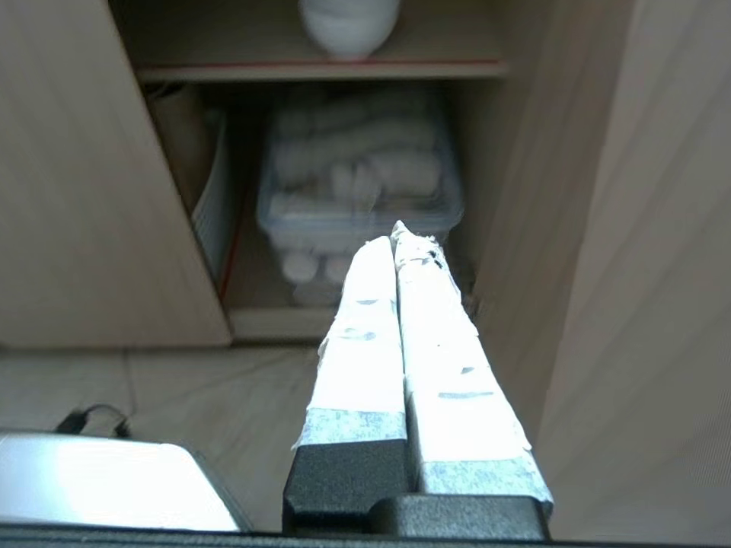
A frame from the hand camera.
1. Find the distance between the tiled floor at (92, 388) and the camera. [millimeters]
About 866mm.
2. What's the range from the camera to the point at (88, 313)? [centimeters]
About 77.6cm.
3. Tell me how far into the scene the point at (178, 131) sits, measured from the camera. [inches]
About 31.1in.
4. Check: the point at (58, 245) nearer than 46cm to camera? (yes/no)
No.
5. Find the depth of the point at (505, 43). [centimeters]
About 58.4cm.
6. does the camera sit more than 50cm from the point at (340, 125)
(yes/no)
Yes.
